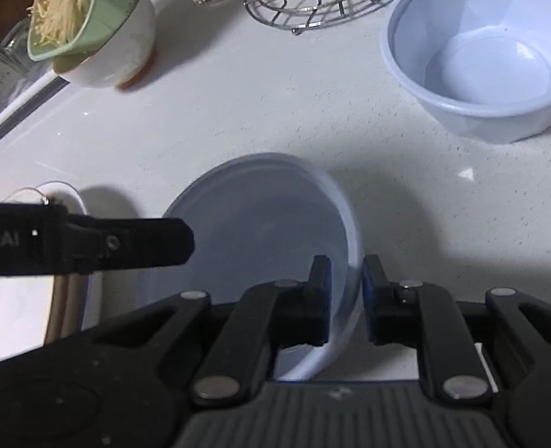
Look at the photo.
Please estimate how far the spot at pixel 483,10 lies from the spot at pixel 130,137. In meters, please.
0.292 m
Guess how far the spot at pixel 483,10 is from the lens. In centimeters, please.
21.2 cm
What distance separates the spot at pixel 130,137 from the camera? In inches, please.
13.5 in
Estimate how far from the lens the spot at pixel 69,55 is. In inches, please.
12.1 in
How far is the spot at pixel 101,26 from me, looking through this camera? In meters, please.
0.288 m
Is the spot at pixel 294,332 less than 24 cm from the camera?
yes
